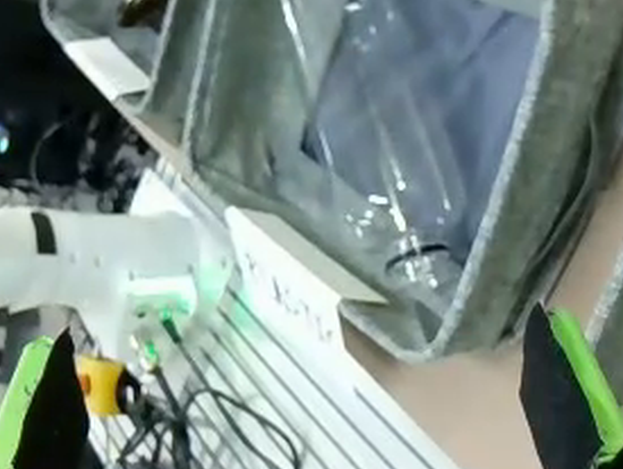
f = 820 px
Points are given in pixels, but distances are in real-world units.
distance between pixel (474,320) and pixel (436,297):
8.1cm
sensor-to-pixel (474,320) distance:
44.8cm
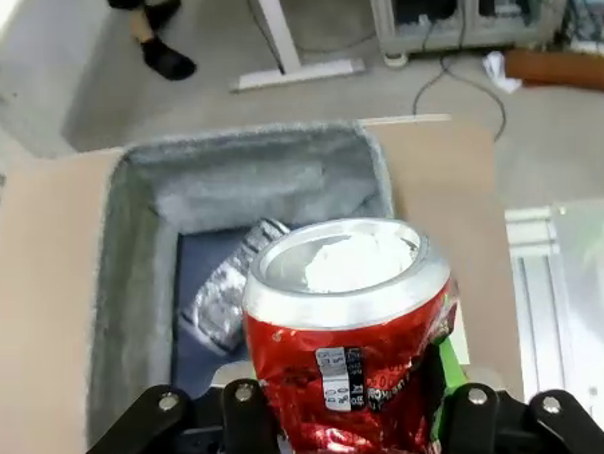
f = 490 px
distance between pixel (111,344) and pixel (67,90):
189.9cm
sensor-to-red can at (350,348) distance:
9.8cm
